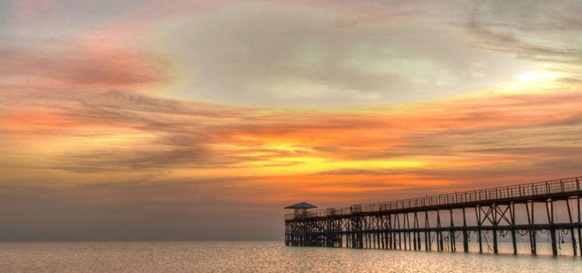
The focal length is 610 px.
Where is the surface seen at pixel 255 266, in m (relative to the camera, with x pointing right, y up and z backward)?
(-3.71, -13.53, -63.35)

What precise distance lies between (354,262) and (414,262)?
614cm

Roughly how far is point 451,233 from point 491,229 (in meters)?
11.1

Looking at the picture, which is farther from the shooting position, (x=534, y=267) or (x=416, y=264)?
(x=416, y=264)

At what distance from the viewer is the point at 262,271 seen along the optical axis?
178ft

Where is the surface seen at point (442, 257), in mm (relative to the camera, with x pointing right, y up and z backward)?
(17006, -13536, -68638)

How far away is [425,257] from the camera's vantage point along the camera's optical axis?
2689 inches

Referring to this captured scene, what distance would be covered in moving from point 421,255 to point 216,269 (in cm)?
2850

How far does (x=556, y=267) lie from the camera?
4698 cm

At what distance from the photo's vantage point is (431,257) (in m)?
67.7

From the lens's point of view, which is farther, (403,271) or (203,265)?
(203,265)

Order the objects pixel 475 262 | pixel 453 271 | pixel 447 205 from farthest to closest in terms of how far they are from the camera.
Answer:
1. pixel 447 205
2. pixel 475 262
3. pixel 453 271

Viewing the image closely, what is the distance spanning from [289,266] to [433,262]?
1405 centimetres

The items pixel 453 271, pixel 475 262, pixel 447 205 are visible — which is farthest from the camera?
pixel 447 205

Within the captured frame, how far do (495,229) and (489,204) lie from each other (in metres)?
2.63

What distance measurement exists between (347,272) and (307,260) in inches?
736

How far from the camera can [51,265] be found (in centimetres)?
7025

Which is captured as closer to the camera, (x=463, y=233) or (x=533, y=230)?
(x=533, y=230)

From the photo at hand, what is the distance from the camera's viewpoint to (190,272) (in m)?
55.6

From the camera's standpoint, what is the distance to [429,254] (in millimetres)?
76640

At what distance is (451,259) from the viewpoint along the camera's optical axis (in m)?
62.6

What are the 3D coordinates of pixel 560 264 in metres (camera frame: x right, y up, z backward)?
(21.68, -10.34, -49.40)

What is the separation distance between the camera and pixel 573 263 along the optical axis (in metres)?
49.7
